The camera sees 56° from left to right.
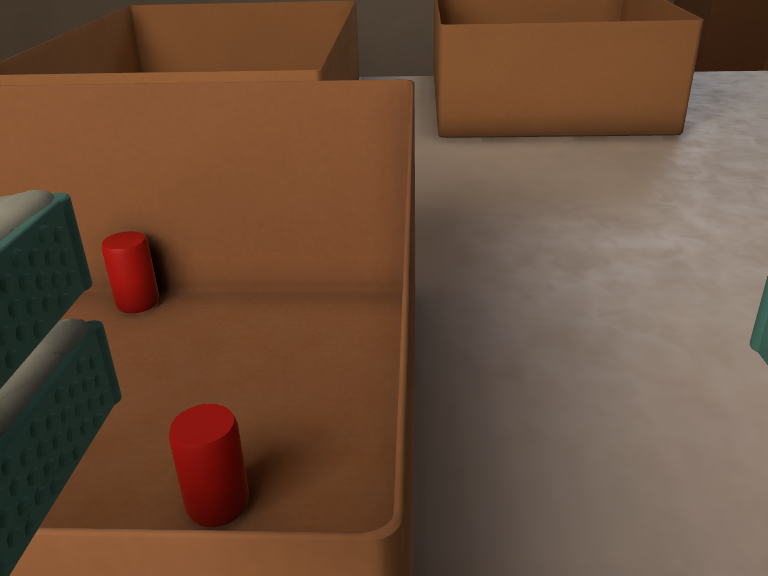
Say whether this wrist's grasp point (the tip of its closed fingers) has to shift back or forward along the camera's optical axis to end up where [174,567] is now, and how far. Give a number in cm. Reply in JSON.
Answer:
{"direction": "forward", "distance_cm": 7.5}

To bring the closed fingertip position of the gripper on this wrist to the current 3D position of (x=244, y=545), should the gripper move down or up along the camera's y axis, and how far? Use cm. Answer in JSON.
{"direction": "down", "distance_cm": 7.0}

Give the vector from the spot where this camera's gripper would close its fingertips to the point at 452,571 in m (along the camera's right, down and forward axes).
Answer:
(0.036, 0.175, 0.318)

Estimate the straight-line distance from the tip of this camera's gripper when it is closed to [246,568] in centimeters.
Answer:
11.7

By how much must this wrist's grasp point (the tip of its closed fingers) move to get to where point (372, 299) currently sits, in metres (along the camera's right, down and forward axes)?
(-0.019, 0.010, 0.606)

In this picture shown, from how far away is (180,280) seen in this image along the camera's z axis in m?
0.760

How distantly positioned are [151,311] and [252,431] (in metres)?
0.228

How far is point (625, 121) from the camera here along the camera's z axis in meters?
1.168

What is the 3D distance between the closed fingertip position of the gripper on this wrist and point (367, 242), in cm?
59.8

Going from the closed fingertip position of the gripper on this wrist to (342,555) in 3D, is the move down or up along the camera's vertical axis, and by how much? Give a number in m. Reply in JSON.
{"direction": "down", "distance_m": 0.073}

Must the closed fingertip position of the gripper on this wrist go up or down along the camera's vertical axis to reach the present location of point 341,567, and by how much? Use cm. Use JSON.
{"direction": "down", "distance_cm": 7.7}

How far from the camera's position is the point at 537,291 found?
2.463 feet

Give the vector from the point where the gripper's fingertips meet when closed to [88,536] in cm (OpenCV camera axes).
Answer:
(-9.0, 6.7, 7.0)

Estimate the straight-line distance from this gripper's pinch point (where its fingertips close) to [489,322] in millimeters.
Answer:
577

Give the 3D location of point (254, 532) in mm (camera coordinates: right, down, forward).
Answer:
(-36, 68, 201)

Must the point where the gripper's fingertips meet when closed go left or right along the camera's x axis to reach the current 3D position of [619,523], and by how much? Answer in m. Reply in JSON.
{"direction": "right", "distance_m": 0.150}

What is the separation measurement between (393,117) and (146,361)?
0.316 meters

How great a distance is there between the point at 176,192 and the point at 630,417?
18.37 inches

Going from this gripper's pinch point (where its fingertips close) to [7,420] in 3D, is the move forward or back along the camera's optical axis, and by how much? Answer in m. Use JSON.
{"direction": "back", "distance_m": 0.021}

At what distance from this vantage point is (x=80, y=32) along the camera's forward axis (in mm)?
1293
